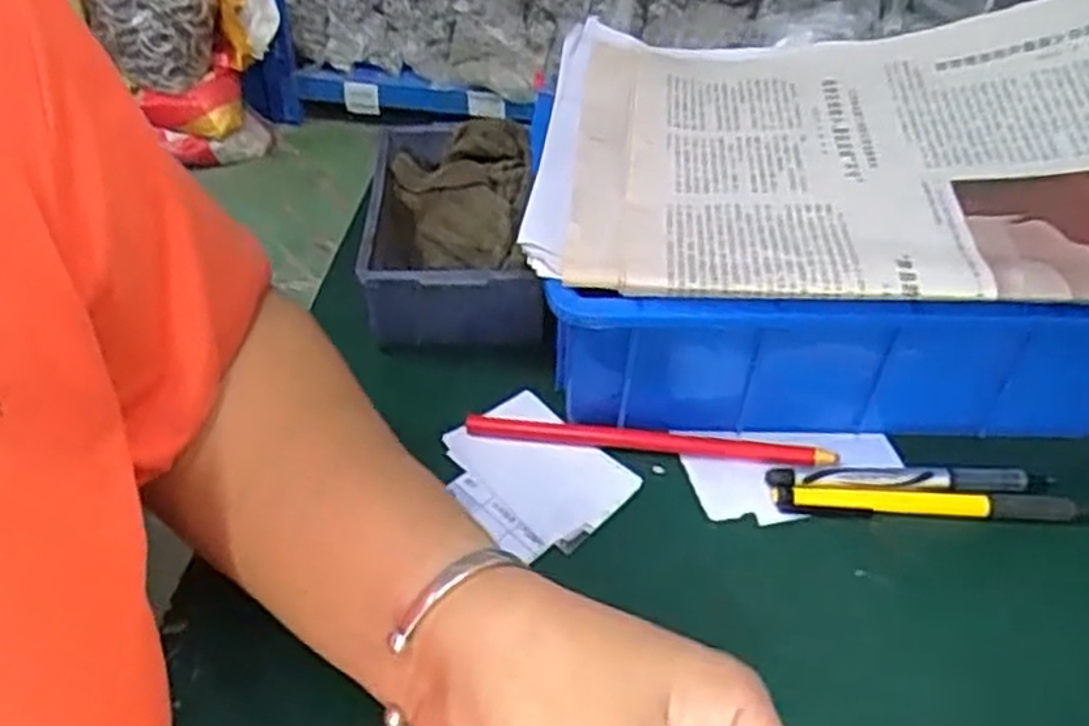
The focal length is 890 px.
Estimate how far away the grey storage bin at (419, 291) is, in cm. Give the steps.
Edges: (450, 124), (450, 349)
Real size across the line of sight ≈ 12.7 cm
Size in pixels = 349 - 124 = 225 px
Distance from the camera = focal length × real size / size in pixels = 890 × 12.7 / 225 = 50.2 cm
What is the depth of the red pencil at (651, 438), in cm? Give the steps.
Edges: (465, 424), (837, 459)
Real size across the line of sight ≈ 17.5 cm
Size in pixels = √((837 - 465)² + (459 - 424)²) = 374 px
Distance from the camera = focal length × real size / size in pixels = 890 × 17.5 / 374 = 41.6 cm
